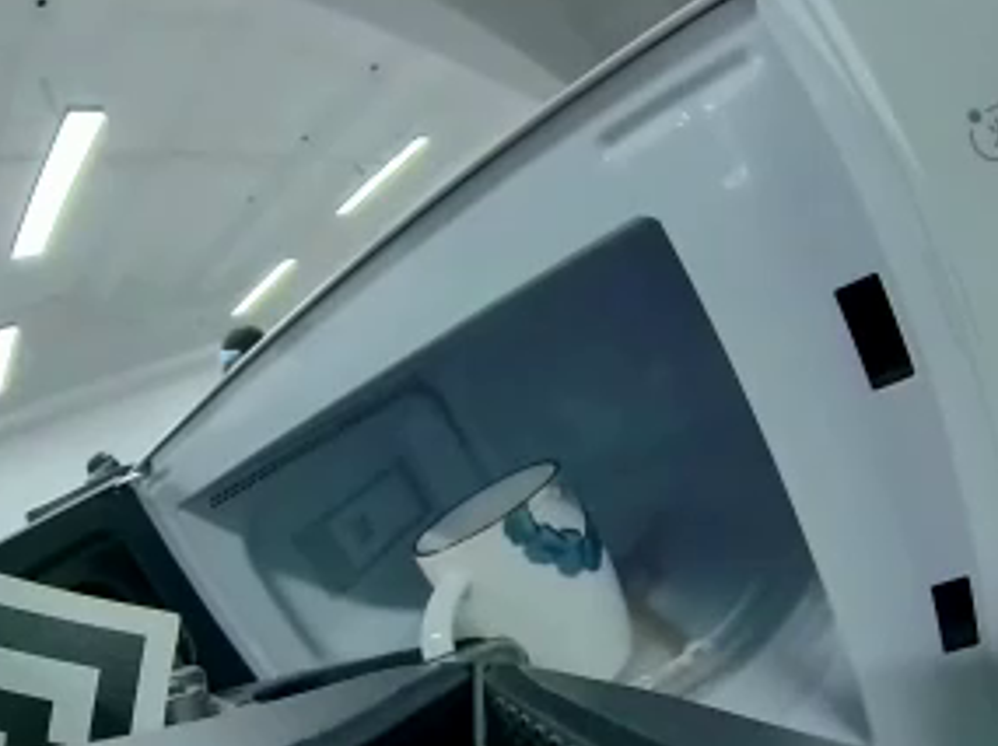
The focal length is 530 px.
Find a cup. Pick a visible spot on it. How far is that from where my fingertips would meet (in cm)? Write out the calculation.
Where the fingertips would meet: at (463, 652), depth ~ 10.7 cm
Cup: at (523, 572), depth ~ 19.8 cm
Ahead = object depth - fingertip depth = 19.8 - 10.7 = 9.1 cm
Right of the fingertips ~ 1.7 cm
Down from the fingertips ~ 1.2 cm
Distance = sqrt(ahead**2 + right**2 + down**2) = sqrt(9.1**2 + 1.7**2 + 1.2**2) = 9.3 cm
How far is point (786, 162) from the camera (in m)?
0.093
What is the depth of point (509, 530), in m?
0.198
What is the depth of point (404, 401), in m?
0.453
